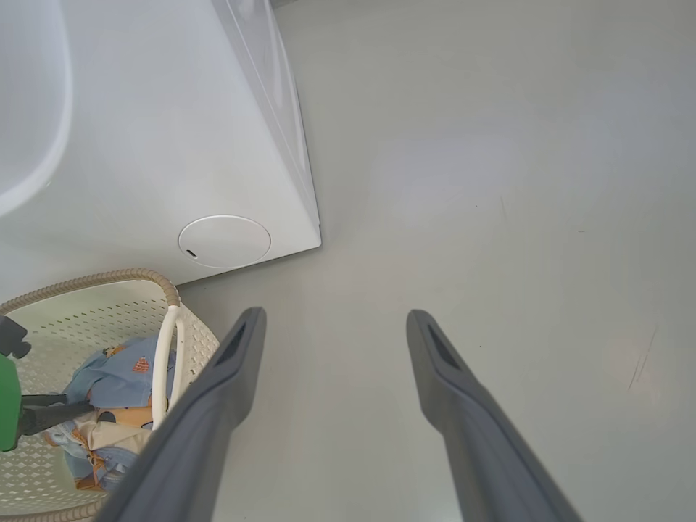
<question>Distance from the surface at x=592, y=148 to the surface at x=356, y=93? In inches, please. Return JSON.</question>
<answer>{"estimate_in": 14.1}</answer>
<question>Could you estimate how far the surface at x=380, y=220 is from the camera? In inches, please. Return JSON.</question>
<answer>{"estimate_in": 18.7}</answer>
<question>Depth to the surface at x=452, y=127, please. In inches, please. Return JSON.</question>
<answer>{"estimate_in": 20.8}</answer>
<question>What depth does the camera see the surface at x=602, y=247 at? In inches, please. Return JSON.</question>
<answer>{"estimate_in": 15.9}</answer>
